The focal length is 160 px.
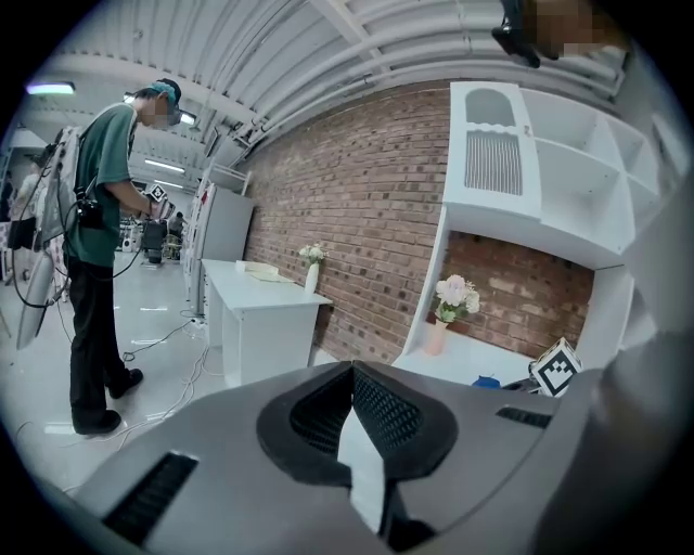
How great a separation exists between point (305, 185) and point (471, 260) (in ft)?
4.426

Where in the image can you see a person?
(102, 239)

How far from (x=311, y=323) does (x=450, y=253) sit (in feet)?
2.779

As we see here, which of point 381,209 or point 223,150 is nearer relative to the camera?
point 381,209

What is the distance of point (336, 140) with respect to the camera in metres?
1.119

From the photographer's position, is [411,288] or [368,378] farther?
[411,288]

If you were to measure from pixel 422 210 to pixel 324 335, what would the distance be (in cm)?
98.2

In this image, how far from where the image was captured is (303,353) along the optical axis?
0.962m

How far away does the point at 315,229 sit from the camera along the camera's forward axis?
118.9cm

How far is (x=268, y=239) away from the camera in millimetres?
1571

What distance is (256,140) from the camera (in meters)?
1.758

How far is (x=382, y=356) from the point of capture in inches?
34.01

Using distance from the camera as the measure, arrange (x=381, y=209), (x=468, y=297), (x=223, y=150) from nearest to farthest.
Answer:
(x=468, y=297), (x=381, y=209), (x=223, y=150)

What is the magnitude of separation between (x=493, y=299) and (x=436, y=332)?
0.333 m

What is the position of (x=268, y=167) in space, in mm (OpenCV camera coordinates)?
(-1040, -1436, 1752)

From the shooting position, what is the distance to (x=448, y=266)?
69.3cm

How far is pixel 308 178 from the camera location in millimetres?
1270

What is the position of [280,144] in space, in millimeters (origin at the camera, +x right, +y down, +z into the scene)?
(-879, -1716, 1661)
